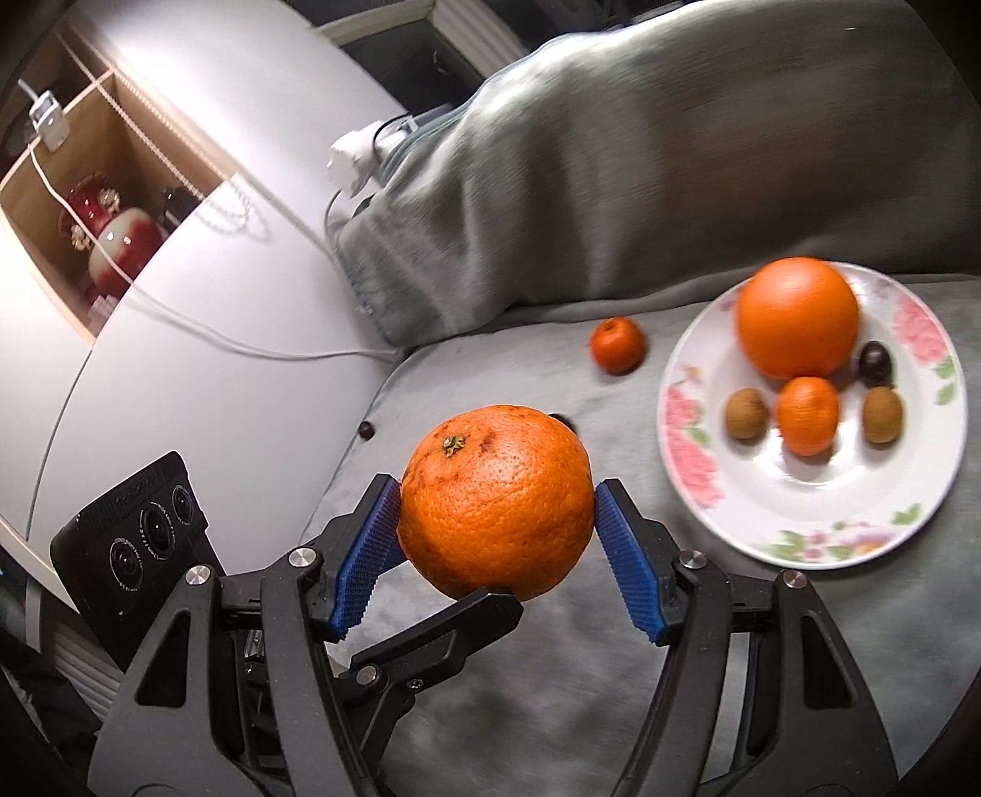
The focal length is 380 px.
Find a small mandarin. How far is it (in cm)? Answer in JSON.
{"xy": [809, 414], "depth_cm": 12.5}
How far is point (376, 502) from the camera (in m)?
0.100
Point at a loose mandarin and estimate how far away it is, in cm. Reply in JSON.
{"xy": [617, 346], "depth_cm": 24.9}
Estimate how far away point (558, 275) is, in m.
0.330
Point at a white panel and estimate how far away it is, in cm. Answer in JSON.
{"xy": [184, 368], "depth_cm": 35.0}
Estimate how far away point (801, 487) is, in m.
0.133
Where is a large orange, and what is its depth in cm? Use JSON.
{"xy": [496, 503], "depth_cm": 10.2}
